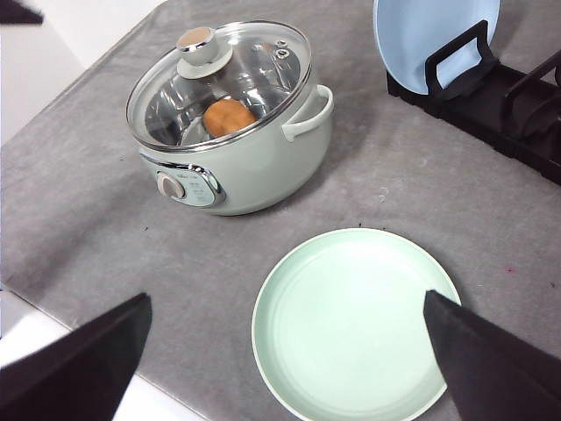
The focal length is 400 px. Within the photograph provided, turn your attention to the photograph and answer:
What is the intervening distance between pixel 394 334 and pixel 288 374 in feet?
0.355

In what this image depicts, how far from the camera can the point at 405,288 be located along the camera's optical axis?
40.3cm

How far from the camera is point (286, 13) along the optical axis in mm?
827

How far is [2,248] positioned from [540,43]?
33.94 inches

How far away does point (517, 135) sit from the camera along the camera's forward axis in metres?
0.458

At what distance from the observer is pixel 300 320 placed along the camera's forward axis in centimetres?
41.1

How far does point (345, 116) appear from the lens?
23.18 inches

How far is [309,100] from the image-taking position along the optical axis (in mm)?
446

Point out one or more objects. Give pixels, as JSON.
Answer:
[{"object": "closed glass lid", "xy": [230, 83]}]

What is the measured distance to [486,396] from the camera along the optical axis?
0.091 m

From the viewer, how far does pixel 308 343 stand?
0.395 metres

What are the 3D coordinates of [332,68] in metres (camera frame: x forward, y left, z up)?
(0.667, -0.075, 0.236)

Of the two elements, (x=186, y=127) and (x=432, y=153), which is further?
(x=186, y=127)

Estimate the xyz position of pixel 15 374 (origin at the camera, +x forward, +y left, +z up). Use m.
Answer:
(0.077, 0.053, -0.032)

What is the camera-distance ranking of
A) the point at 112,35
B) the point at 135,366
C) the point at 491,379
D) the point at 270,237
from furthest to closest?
the point at 112,35, the point at 270,237, the point at 135,366, the point at 491,379

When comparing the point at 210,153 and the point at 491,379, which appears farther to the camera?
the point at 210,153

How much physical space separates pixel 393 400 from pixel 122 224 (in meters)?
0.429

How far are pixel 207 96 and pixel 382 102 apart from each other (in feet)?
0.838
